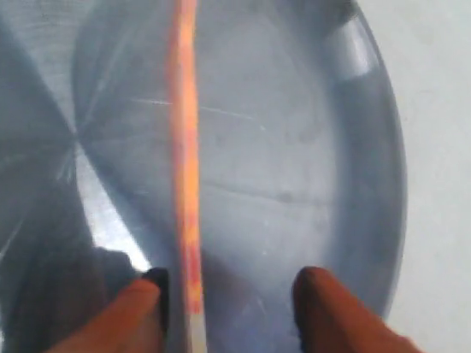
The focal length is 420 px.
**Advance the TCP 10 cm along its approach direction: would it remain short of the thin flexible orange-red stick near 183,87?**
Nope

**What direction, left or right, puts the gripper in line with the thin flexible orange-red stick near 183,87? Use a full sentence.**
Compared with the jaws, the thin flexible orange-red stick near 183,87 is off to the left.

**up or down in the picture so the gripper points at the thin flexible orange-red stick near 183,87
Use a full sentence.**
To line up on the thin flexible orange-red stick near 183,87, the camera view shows the gripper should go up.

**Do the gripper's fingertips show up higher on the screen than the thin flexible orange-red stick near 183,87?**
Nope.

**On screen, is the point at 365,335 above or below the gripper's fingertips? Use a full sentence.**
In the photo, the point at 365,335 is below the gripper's fingertips.

